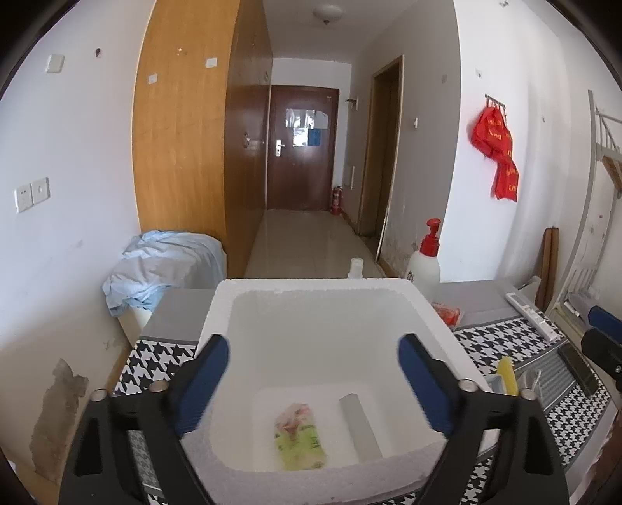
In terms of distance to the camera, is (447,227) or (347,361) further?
(447,227)

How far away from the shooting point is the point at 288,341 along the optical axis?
215 millimetres

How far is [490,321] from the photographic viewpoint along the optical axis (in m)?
0.406

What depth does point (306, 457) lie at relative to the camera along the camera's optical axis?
17.7 cm

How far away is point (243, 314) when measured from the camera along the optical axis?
0.604 ft

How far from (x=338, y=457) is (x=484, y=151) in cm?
157.3

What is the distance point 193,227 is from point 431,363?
1.406m

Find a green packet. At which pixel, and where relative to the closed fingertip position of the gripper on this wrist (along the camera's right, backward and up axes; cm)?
(299, 437), offset (-1.3, -6.6, -13.2)

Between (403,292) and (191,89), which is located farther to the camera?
(191,89)

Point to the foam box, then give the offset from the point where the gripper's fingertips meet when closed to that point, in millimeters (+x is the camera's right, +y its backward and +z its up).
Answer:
(311, 288), offset (-1, -70, 20)

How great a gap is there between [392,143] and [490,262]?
1439 mm

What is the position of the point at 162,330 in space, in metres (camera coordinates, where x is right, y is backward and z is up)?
(-0.257, -0.343, -0.103)

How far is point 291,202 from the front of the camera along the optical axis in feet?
12.163

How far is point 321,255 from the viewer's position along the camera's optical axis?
236.8 cm

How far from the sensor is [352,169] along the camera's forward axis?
3053 mm

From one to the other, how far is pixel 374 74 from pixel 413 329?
2925 mm

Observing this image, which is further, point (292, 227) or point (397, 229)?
point (292, 227)

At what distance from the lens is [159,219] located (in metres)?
1.188

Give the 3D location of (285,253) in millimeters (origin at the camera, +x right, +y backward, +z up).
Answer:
(-266, -2354, 164)
